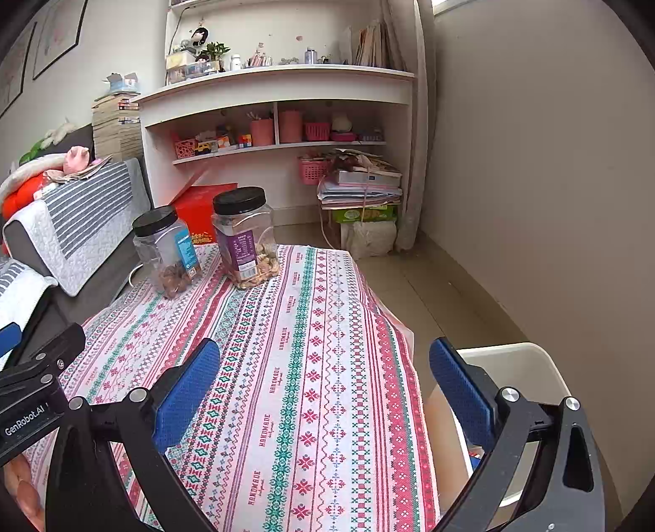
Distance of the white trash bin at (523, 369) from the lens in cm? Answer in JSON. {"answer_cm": 32}
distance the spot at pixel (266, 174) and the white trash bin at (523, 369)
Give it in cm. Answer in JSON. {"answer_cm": 128}
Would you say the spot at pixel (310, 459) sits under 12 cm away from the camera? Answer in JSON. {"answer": false}
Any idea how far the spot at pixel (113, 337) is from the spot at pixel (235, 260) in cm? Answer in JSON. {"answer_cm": 29}
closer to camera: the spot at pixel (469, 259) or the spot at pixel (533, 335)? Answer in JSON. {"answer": "spot at pixel (533, 335)"}
